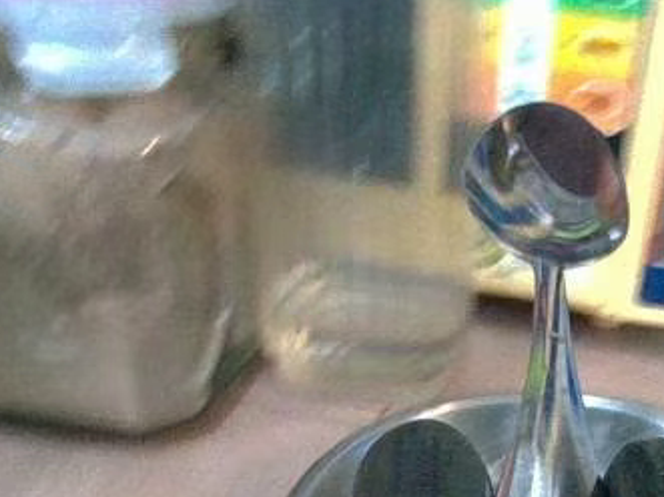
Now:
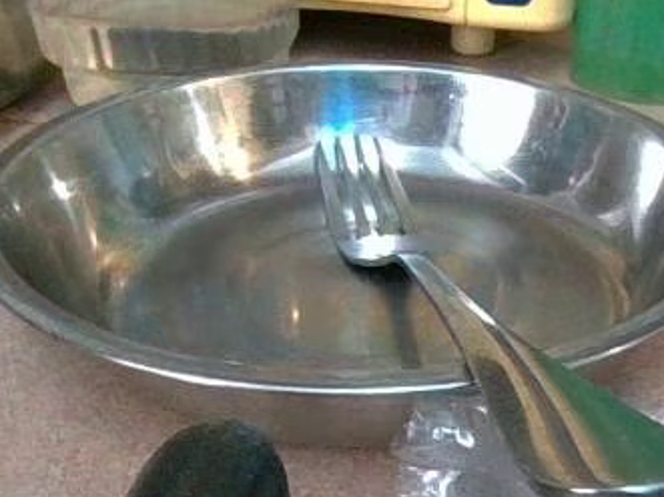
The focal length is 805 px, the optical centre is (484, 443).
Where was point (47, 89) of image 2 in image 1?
[258, 367]
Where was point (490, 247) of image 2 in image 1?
out of view
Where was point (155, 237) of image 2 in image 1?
out of view
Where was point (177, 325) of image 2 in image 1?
out of view
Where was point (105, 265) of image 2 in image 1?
out of view
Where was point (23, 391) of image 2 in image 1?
out of view
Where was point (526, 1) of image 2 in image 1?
out of view
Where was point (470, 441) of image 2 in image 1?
out of view
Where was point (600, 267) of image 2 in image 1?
out of view
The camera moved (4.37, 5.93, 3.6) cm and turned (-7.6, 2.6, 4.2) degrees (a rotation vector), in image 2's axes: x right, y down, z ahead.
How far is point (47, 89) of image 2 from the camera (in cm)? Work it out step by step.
In image 1: (258, 367)
Lens distortion: small
With the camera's turn undone = (258, 367) rotated by (7.6, -2.6, -4.2) degrees = (204, 274)
Disparity in y = 274 - 89 = 185 px
Pixels from centre = 274 - 443 = -169 px
Depth = (focal length × move down - pixels from centre × move ahead) / disparity = (805 × 5.93 - (-169) × 3.6) / 185 = (4773.65 - (-608.4)) / 185 = 5382.05 / 185 = 29.1 cm
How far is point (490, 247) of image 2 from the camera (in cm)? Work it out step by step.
In image 1: out of view, so can't triangulate
Estimated depth ≈ 22.2 cm
